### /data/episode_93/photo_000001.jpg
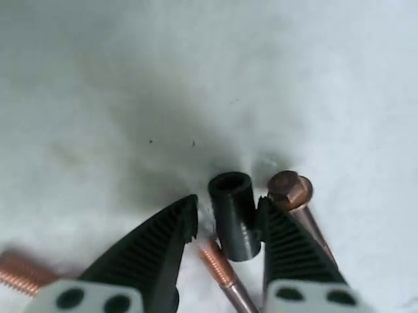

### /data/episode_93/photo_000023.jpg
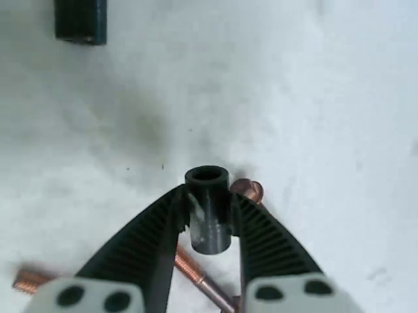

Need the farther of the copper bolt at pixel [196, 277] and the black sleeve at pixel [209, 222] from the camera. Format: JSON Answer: {"estimate": "copper bolt"}
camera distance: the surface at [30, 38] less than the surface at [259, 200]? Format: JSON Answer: {"estimate": true}
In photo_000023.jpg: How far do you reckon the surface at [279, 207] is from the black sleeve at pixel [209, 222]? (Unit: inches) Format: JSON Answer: {"estimate_in": 3.0}
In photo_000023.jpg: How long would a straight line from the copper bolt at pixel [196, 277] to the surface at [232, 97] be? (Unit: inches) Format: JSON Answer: {"estimate_in": 3.8}
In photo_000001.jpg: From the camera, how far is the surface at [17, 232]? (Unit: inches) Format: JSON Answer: {"estimate_in": 3.8}
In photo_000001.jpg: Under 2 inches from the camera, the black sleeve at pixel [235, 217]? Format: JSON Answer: {"estimate": false}
